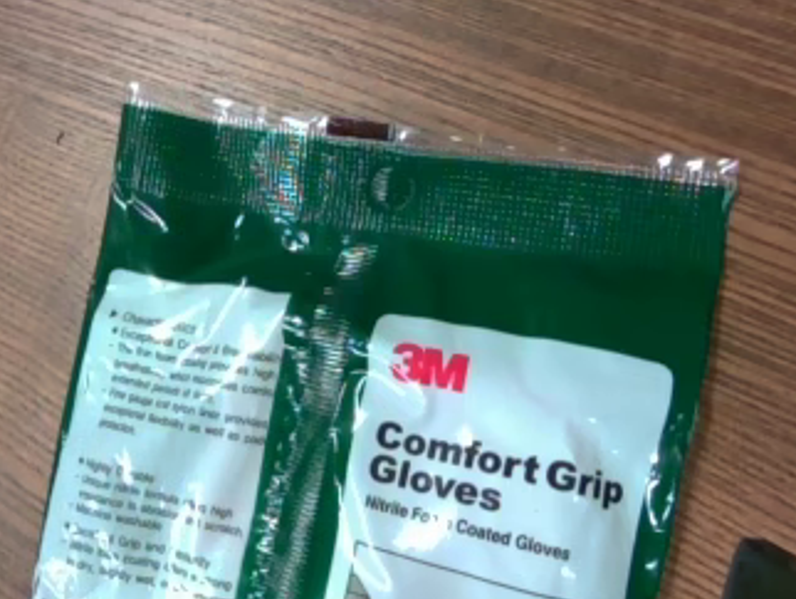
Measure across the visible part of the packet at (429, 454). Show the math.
True size ≈ 13.4 cm
Edges: (70, 397), (675, 494)
Size in the image = √((675 − 70)² + (494 − 397)²) = 613 px
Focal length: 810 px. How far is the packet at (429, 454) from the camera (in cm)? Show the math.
Depth = focal length × true size / size in the image = 810 × 13.4 / 613 = 17.7 cm
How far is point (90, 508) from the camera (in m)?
0.183
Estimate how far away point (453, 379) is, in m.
0.163
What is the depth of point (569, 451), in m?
0.154
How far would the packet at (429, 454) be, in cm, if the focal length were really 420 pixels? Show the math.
Depth = focal length × true size / size in the image = 420 × 13.4 / 613 = 9.2 cm
